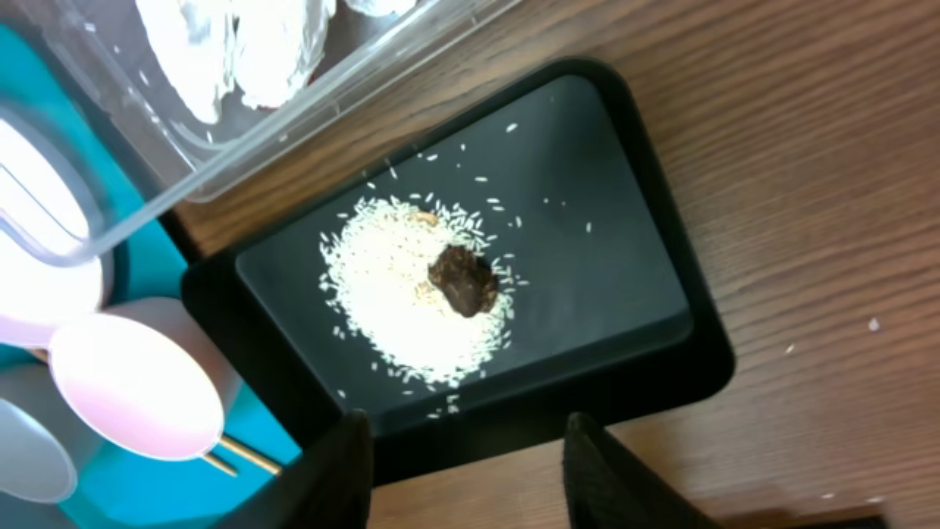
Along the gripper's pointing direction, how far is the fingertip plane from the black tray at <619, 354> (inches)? That'd be 6.7in.
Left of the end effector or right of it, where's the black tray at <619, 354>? Should be right.
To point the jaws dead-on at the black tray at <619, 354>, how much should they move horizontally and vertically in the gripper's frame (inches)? Move the gripper 3.6in right and 4.0in down.
